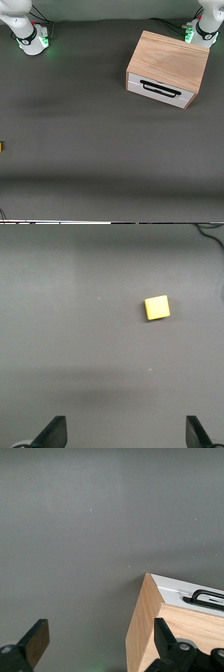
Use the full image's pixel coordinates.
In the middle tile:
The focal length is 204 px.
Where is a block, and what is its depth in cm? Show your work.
Location: (156, 307)
Opposite edges: (145, 310), (168, 305)
Apparent size = sqrt((168 - 145)**2 + (310 - 305)**2) = 24 px
True size ~ 5.8 cm
Distance from the camera = focal length * true size / apparent size = 204 * 5.8 / 24 = 49.3 cm
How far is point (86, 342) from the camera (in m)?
0.555
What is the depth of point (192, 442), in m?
0.132
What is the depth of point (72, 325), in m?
0.547
